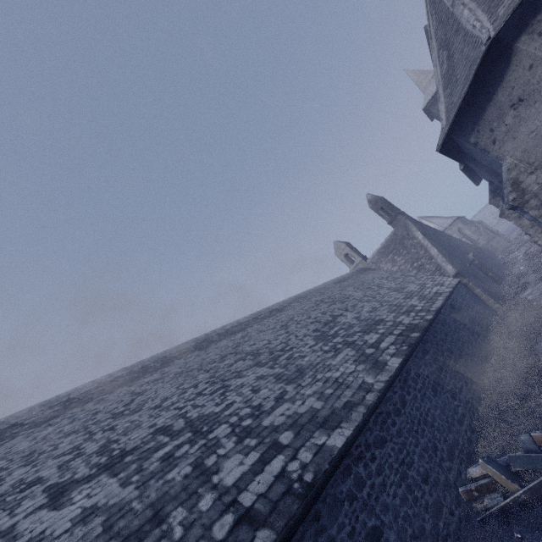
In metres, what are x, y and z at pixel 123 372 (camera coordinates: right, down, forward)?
(-5.72, 3.92, 10.48)

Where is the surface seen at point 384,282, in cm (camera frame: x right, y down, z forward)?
(788, 79, 1875)

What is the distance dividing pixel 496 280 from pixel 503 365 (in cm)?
1523

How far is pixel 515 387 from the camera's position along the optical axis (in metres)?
7.91

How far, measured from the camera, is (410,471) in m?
5.57

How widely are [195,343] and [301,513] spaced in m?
9.58

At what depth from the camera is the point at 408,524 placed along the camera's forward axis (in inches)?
188

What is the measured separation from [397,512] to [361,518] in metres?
0.86

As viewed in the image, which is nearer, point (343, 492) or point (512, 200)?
point (343, 492)

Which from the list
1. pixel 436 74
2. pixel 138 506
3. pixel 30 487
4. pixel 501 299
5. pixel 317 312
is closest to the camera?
pixel 138 506

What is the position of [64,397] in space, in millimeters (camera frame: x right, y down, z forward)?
(-6920, 4248, 9094)

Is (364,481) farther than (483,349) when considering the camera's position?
No

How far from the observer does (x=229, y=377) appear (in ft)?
29.0

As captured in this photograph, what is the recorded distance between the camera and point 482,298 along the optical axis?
16.1 m

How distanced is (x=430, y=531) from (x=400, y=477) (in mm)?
827

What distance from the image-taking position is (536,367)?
25.2 ft

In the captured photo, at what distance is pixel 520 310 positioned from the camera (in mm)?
12766

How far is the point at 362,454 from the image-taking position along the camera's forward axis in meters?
5.36

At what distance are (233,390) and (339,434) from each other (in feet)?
11.5

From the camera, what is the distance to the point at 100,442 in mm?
6473

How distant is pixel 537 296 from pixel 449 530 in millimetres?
13548

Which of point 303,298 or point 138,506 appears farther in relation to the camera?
point 303,298

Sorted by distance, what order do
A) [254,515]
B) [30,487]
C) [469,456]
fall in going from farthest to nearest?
[469,456] → [30,487] → [254,515]
